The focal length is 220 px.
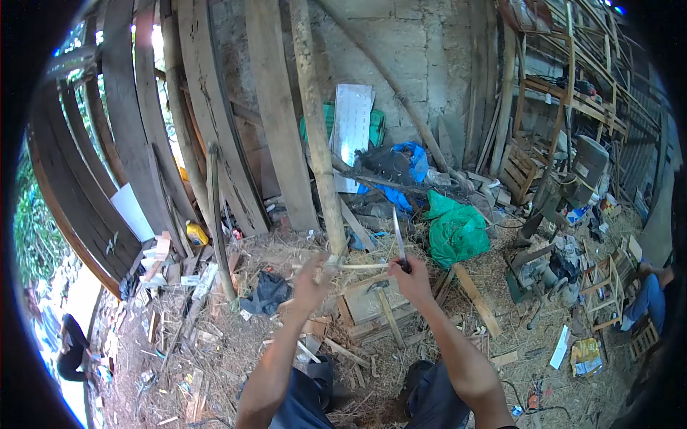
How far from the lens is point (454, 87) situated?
47.57 inches

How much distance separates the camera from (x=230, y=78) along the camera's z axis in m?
1.000

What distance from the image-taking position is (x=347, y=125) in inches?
48.37

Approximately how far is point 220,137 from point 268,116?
0.283 m

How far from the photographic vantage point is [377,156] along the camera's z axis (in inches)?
45.55

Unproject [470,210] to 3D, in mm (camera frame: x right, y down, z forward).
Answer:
(580, -48, 970)

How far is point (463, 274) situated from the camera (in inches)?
34.20

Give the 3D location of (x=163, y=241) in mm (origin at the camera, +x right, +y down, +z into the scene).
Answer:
(-1208, 136, 1026)

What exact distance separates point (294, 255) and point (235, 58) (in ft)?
4.175

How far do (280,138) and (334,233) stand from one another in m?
0.521

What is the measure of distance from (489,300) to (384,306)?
515 millimetres

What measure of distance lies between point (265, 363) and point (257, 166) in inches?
55.19

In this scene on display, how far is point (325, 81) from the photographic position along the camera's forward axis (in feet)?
3.780

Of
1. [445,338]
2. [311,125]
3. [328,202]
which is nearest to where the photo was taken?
[445,338]

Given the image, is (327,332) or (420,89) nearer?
(327,332)

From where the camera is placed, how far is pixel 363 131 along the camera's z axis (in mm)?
1234

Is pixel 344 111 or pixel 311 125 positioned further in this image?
pixel 344 111

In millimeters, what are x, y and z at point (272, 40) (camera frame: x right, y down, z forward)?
(-349, -797, 682)

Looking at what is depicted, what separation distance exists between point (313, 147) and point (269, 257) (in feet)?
2.121

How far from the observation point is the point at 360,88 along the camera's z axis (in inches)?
45.76

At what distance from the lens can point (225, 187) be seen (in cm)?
113.7

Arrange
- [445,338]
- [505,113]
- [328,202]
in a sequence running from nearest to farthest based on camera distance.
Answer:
[445,338] < [328,202] < [505,113]

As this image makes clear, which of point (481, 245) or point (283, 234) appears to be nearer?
point (481, 245)
